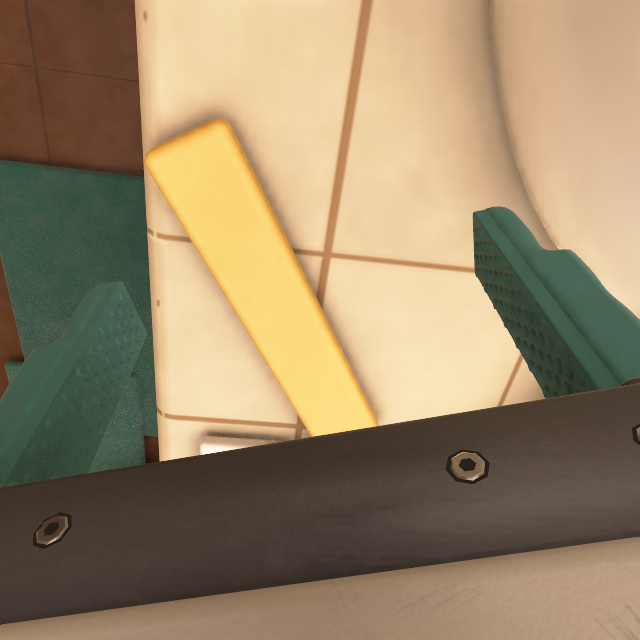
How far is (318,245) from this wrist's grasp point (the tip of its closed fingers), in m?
0.104

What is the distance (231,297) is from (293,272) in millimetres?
33

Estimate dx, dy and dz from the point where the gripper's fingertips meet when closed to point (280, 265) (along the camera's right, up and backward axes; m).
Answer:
(-0.013, 0.013, -0.091)

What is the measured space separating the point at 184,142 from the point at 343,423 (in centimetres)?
17.6

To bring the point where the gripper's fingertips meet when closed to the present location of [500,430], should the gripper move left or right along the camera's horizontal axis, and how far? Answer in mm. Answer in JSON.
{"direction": "right", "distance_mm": 28}

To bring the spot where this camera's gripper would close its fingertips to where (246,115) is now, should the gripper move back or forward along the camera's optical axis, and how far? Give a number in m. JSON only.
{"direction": "forward", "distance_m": 0.066}

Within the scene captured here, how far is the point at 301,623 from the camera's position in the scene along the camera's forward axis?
0.047 meters

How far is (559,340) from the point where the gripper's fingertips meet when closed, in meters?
0.078

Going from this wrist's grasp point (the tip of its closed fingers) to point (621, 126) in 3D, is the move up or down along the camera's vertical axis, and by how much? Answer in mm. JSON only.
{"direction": "up", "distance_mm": 43}

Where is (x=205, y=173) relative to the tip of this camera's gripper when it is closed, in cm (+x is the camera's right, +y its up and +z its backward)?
(-4.2, 4.9, -6.5)

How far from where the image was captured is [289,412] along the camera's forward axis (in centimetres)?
31.5

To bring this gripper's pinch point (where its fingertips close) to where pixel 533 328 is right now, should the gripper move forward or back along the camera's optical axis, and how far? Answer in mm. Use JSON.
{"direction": "back", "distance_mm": 44}

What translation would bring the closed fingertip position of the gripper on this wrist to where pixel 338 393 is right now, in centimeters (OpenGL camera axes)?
(1.6, -5.4, -13.7)

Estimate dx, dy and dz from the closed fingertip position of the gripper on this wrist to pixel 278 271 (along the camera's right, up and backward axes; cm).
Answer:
(-1.4, 1.0, -9.3)

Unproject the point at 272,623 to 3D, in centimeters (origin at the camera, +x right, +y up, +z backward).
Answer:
(-0.4, -2.8, -4.8)

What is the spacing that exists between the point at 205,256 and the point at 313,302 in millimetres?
57

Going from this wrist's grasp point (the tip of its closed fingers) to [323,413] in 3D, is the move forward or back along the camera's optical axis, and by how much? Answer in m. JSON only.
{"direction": "forward", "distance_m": 0.145}

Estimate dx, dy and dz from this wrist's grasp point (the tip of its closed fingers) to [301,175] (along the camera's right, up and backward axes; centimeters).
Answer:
(-0.2, 5.2, -8.1)

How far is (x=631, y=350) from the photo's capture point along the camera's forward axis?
86 millimetres

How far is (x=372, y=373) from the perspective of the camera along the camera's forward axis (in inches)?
11.81
